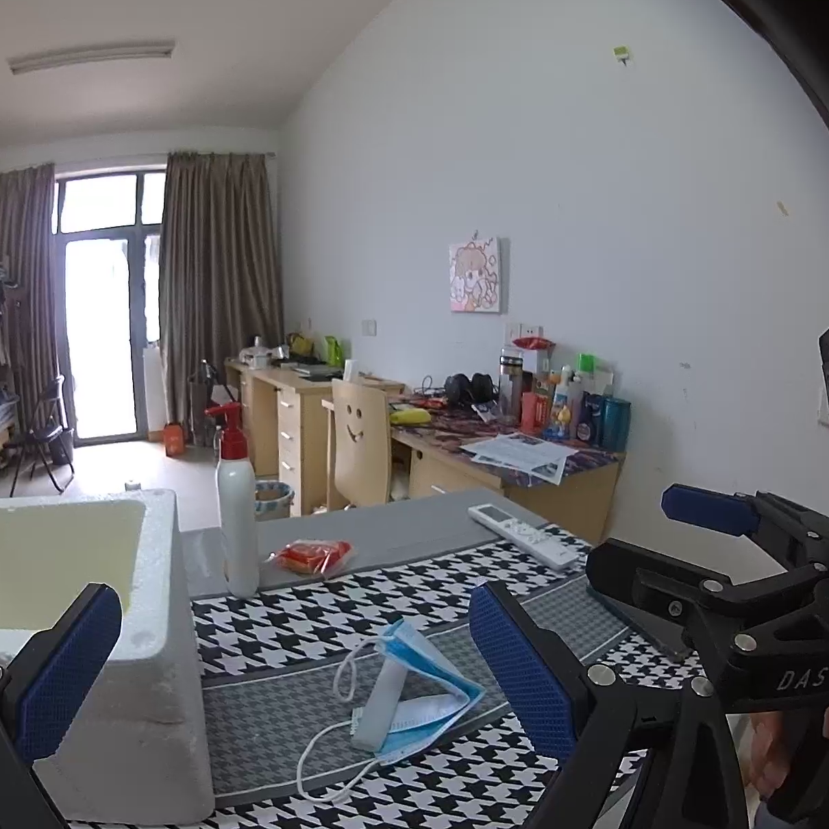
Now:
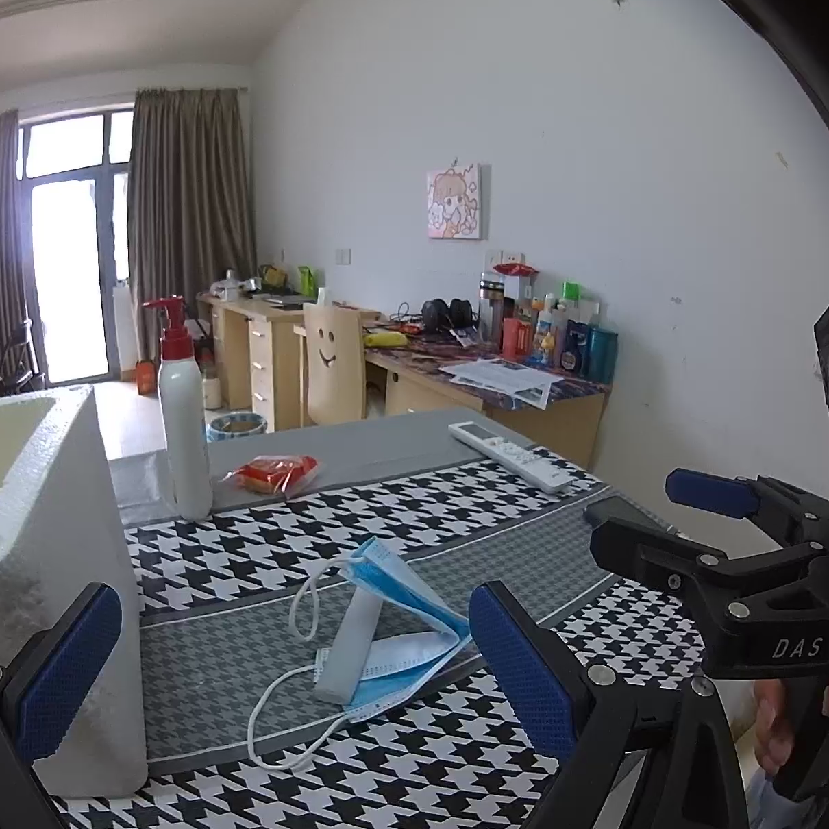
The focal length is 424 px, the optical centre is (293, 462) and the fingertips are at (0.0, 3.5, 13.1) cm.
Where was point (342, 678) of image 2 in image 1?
[373, 730]
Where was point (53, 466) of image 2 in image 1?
[170, 574]
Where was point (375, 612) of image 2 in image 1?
[401, 678]
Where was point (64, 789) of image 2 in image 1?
[140, 819]
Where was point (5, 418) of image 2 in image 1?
[101, 517]
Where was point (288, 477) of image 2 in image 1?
[326, 560]
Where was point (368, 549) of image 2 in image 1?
[398, 629]
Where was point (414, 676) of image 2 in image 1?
[432, 729]
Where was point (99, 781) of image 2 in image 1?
[172, 812]
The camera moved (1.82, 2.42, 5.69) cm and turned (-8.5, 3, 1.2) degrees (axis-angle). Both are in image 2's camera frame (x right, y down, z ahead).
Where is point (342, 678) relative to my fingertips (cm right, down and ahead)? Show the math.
Same point in image 1: (373, 730)
Lens distortion: too large to triangulate
Estimated depth: about 21.3 cm
Right of the camera: about 2.7 cm
Down from the camera: about 12.0 cm
From the fingertips = (right, down, depth) - fingertips = (2.7, 12.0, 21.3) - (0.0, 3.5, 13.1) = (2.7, 8.5, 8.2) cm
If I closed now, would that point be between the fingertips? no
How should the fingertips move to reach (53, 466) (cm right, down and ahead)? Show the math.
Same point in image 1: (170, 574)
Lens distortion: too large to triangulate
Estimated depth: about 13.1 cm
Right of the camera: about -8.4 cm
Down from the camera: about 0.1 cm
From the fingertips = (right, down, depth) - fingertips = (-8.4, 0.1, 13.1) - (0.0, 3.5, 13.1) = (-8.4, -3.4, 0.0) cm
If I closed now, would that point be between the fingertips? no
